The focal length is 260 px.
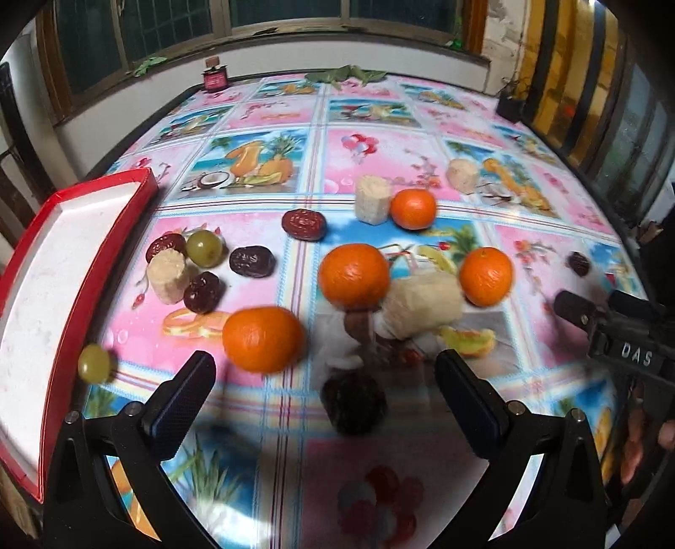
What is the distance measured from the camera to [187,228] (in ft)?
0.61

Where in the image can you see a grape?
(95,362)

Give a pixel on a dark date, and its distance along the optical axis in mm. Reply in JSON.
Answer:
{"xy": [353, 403], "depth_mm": 96}

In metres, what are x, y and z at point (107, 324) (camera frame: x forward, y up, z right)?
(0.136, -0.034, -0.155)

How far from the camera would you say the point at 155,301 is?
5.83 inches

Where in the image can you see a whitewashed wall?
(379, 55)

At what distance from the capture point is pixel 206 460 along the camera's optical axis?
0.09 meters

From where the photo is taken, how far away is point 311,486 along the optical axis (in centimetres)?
8.9

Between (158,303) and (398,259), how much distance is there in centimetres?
16.1

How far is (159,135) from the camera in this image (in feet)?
1.06

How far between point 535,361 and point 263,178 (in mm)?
258

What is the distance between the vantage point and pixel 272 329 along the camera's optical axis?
0.349 feet

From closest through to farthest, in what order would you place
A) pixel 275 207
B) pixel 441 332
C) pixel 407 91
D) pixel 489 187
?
pixel 441 332 < pixel 275 207 < pixel 489 187 < pixel 407 91

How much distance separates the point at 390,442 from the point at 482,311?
0.318ft

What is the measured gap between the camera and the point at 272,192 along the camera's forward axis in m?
0.21

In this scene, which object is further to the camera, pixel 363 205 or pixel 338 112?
pixel 338 112

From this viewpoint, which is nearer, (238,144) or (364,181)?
(364,181)

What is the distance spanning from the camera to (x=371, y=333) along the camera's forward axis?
0.14m

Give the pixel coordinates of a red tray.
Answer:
(85, 270)

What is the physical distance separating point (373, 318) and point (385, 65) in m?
1.37

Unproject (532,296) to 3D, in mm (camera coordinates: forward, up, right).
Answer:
(146, -15, 153)
